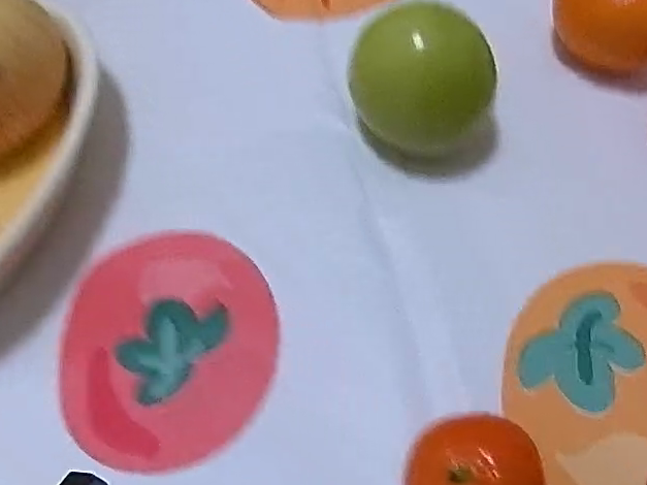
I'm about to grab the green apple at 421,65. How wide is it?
5.0 centimeters
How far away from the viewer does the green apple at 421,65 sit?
19.8 centimeters
